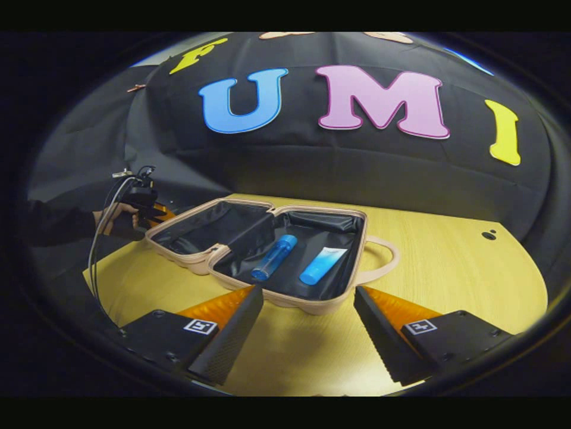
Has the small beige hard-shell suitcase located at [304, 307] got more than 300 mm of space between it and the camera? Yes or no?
no
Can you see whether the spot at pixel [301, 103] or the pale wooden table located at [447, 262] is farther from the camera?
the spot at pixel [301, 103]
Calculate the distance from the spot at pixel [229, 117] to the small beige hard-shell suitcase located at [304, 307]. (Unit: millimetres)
roughly 619 mm
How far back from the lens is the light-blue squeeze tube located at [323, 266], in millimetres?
roughly 321 mm
